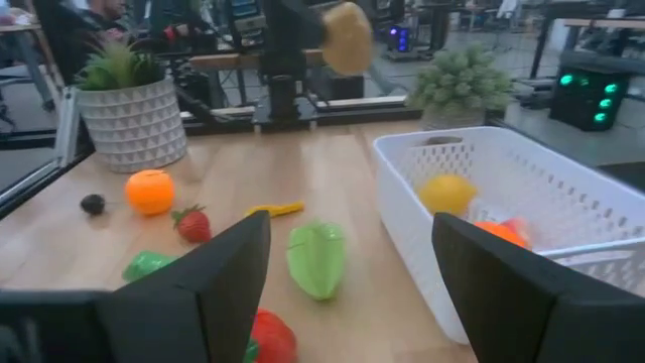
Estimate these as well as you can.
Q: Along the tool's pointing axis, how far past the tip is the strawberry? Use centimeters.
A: 19.7 centimeters
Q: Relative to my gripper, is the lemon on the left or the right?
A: right
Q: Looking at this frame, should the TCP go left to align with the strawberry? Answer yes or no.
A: yes
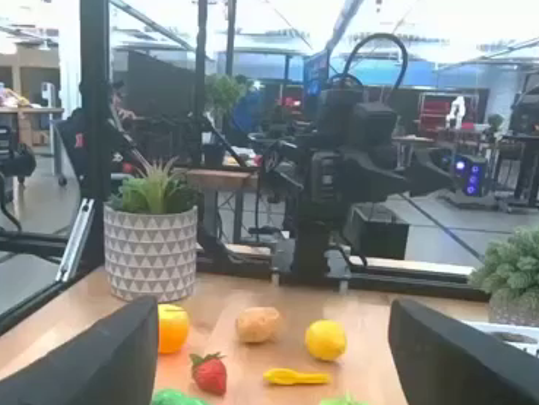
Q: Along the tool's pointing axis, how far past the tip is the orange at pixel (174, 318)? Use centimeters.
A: 36.0 centimeters
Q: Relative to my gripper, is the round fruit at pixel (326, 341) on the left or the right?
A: right
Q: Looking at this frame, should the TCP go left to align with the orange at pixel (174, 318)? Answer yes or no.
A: yes
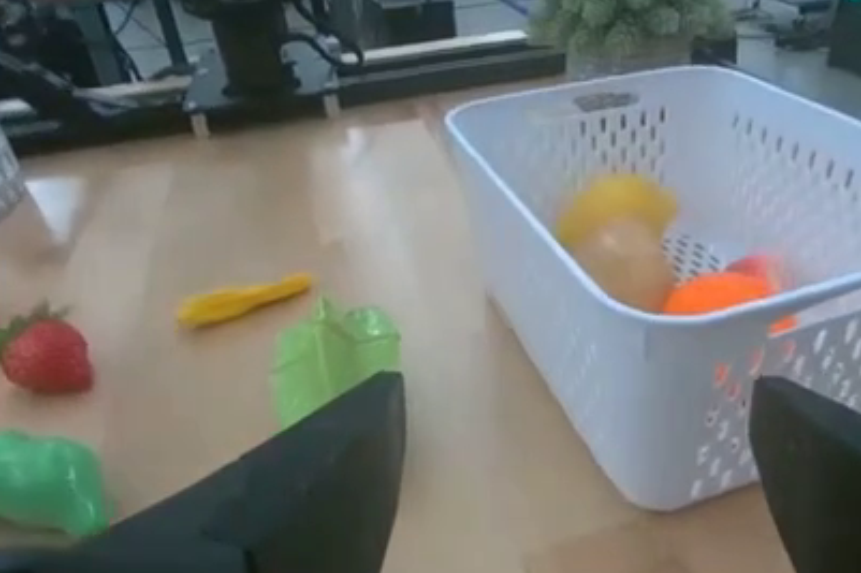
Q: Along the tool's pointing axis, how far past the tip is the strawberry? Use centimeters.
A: 16.9 centimeters
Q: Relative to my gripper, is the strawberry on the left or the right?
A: left
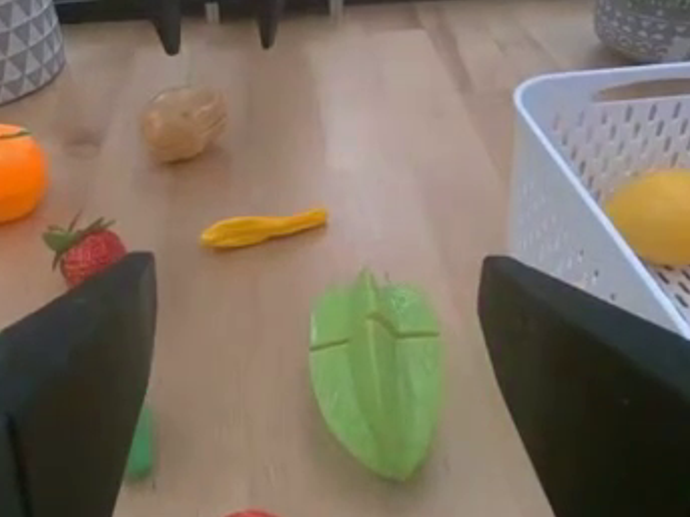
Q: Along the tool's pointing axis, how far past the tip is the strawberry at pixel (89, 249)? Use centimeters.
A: 17.8 centimeters
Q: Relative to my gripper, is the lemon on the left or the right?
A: right
